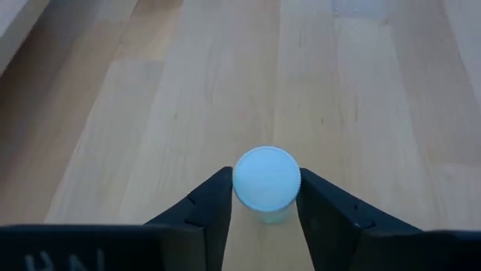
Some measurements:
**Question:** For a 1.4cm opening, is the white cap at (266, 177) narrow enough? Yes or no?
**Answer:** no

